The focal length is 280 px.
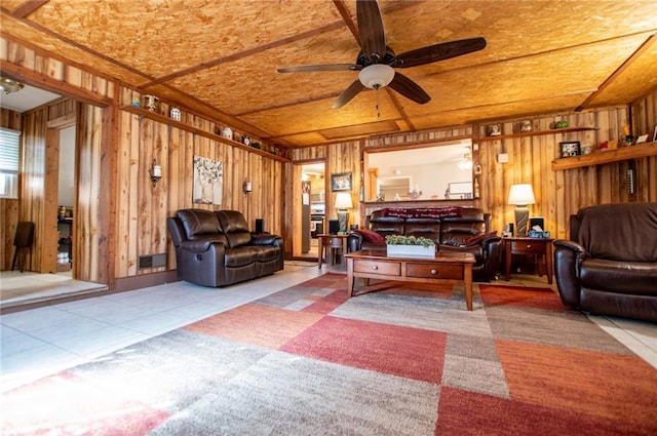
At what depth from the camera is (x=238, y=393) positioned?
1.30 metres

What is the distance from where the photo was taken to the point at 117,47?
9.11 ft

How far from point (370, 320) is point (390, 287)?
4.09 feet

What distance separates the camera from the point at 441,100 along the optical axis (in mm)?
4059

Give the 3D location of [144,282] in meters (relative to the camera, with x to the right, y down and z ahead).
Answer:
(-2.41, 0.85, 3.64)

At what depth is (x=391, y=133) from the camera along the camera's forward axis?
18.4ft

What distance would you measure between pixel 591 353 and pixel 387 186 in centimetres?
846

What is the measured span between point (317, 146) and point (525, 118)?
3970 millimetres

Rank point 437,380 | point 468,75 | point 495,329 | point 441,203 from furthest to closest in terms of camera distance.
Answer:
point 441,203 → point 468,75 → point 495,329 → point 437,380

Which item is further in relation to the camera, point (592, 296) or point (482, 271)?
point (482, 271)

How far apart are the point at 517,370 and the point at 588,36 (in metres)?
3.19

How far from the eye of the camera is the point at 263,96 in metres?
3.96

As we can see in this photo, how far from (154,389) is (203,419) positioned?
1.28 ft

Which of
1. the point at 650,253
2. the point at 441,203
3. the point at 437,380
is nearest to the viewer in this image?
the point at 437,380

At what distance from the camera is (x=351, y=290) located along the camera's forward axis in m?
3.02

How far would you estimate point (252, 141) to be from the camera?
5633mm

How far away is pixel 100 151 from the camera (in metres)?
3.48

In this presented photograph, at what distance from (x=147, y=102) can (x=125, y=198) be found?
4.38 ft

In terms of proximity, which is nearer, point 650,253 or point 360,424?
point 360,424

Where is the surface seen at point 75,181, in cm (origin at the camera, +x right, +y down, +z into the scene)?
(-335, -49, 369)

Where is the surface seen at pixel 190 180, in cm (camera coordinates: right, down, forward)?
(-215, -59, 434)

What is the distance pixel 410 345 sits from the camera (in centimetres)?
183

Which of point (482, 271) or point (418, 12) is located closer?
point (418, 12)
